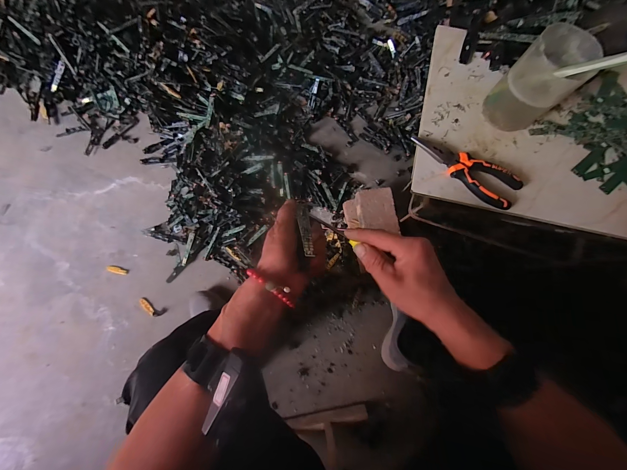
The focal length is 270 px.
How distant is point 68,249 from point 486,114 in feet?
3.506

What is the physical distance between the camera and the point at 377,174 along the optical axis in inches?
34.51

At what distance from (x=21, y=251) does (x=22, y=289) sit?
0.373 feet

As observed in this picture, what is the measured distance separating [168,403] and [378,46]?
106.2 centimetres

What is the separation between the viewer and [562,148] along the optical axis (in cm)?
38.8

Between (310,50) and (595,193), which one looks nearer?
(595,193)

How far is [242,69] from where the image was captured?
785mm

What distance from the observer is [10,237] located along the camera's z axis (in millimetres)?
784

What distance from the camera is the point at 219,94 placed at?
823 millimetres

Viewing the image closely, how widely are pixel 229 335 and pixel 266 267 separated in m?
0.076

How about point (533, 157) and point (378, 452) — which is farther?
point (378, 452)

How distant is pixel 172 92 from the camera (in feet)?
2.535

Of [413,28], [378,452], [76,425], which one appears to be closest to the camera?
[378,452]

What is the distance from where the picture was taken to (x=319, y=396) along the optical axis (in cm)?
70.8

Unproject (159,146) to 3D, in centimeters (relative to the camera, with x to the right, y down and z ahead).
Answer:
(-48.6, -28.0, 83.6)

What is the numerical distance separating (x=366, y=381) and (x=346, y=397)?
0.226 feet

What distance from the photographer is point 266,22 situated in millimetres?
873

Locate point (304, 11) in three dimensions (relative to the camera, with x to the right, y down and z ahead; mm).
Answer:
(-31, -754, 892)

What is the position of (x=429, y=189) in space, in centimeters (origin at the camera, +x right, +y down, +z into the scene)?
(16.7, -6.5, 38.0)

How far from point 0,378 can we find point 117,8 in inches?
41.27

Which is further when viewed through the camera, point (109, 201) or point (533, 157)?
point (109, 201)

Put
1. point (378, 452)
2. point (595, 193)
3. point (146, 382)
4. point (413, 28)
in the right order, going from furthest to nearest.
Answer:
point (413, 28), point (378, 452), point (595, 193), point (146, 382)

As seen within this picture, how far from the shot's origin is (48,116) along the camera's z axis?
2.735ft
